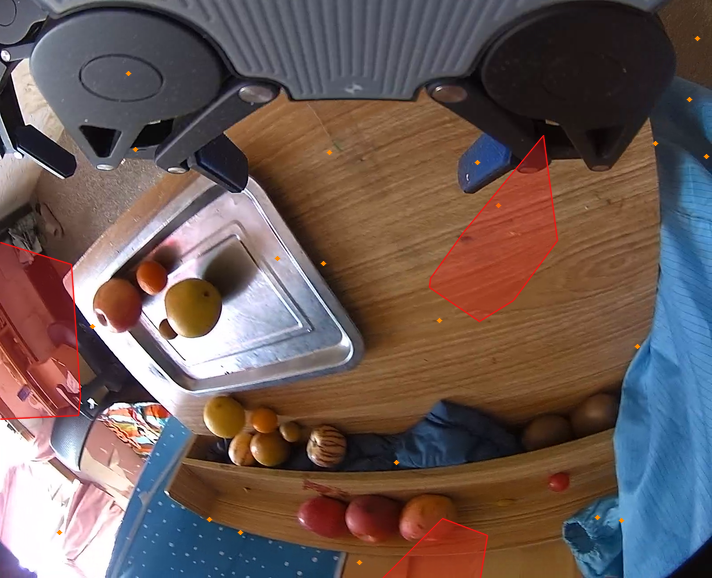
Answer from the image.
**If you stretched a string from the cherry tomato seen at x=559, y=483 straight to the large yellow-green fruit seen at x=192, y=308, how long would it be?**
Approx. 15.8 inches

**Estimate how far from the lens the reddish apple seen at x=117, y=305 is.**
Approx. 11.3 inches

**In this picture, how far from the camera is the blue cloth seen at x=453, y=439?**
Approx. 11.7 inches

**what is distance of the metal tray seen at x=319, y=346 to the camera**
Approx. 11.9 inches

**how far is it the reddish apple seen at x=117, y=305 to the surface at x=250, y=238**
Approx. 7.2 inches

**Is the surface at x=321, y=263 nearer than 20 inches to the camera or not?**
Yes

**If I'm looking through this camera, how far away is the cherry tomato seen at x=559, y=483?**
Approx. 9.6 inches

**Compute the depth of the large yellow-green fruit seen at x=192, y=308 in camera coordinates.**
Approx. 10.0 inches

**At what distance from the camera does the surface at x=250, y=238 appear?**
Approx. 10.1 inches

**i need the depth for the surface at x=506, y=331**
Approx. 10.0 inches

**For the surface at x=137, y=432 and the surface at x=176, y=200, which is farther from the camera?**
The surface at x=137, y=432

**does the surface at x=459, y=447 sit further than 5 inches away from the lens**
Yes

